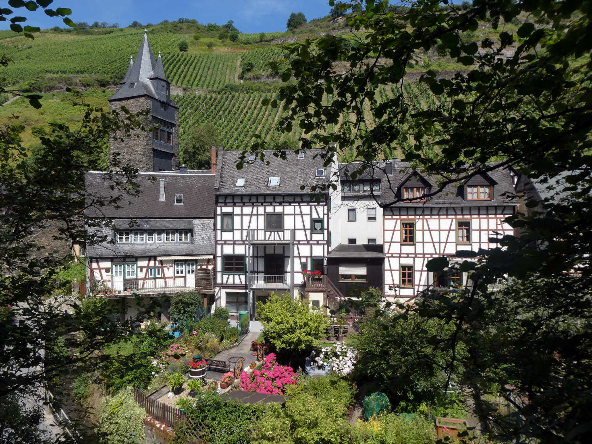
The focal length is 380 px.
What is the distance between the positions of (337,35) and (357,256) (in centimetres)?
1686

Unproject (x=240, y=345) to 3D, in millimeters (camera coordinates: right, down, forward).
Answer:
(-2414, 5378, 16359)

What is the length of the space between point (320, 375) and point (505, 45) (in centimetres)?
1031

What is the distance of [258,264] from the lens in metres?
20.8

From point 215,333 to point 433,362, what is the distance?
1477cm

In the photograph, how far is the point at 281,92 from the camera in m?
3.00

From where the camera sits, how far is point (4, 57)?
4.34 m

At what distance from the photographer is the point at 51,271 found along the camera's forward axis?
13.7 ft

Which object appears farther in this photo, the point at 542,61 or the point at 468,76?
the point at 468,76

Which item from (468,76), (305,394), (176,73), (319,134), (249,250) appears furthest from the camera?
(176,73)

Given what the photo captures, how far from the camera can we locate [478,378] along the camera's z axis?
2477 mm

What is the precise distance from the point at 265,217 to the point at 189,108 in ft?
158

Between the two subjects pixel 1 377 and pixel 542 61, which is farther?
pixel 1 377

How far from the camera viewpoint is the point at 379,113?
9.57ft

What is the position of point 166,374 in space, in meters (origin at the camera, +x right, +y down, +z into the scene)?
(-4.32, 5.09, 12.59)

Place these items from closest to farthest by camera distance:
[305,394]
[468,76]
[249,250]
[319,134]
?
[468,76], [319,134], [305,394], [249,250]

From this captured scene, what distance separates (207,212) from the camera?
2170cm

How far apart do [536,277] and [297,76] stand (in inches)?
88.7

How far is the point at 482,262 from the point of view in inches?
93.0

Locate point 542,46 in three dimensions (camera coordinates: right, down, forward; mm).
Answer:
(1680, -1198, 2572)

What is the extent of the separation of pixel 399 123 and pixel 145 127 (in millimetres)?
3614

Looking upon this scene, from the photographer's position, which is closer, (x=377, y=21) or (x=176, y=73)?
(x=377, y=21)

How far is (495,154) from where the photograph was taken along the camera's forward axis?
2766 mm
